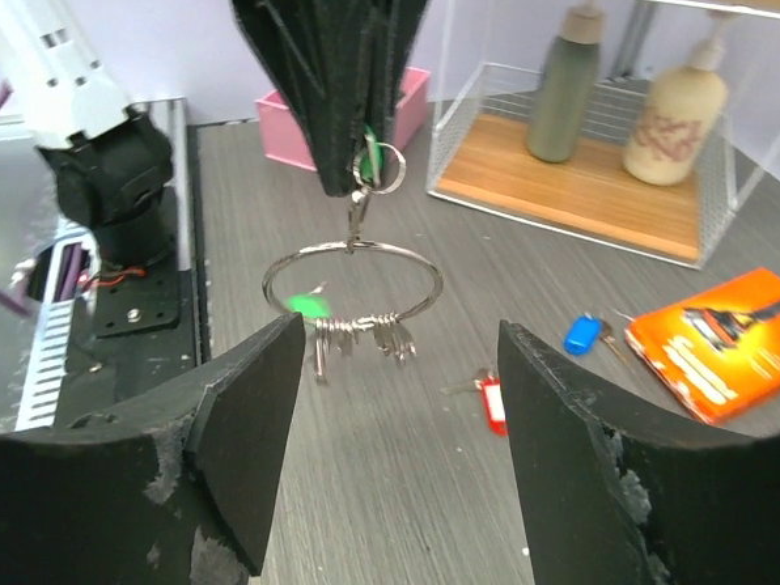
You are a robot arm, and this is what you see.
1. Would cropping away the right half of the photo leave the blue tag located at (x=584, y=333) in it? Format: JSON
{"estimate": "no"}
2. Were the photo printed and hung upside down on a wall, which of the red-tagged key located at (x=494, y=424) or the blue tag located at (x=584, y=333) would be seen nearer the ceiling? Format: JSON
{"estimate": "the red-tagged key"}
